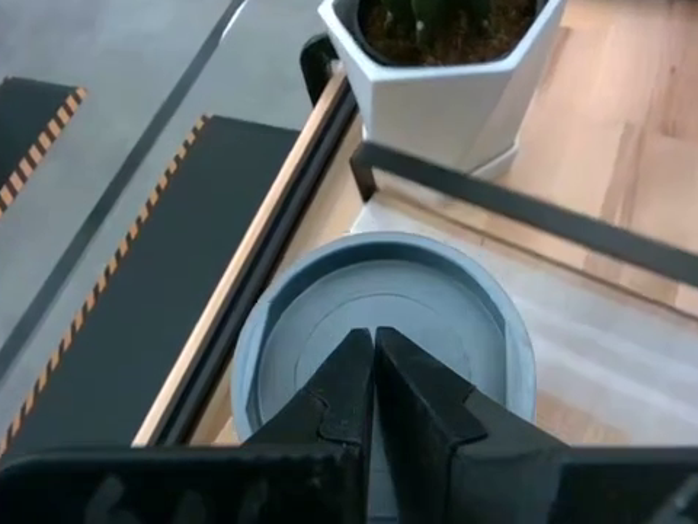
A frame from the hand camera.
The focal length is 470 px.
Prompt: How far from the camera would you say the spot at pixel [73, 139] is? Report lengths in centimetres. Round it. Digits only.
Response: 176

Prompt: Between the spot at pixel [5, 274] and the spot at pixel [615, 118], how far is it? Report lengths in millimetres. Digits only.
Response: 1795

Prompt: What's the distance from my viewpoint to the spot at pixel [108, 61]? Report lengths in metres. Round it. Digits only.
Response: 1.92

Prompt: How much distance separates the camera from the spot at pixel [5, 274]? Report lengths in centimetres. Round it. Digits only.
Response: 153

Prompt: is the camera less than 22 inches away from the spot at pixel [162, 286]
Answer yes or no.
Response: no

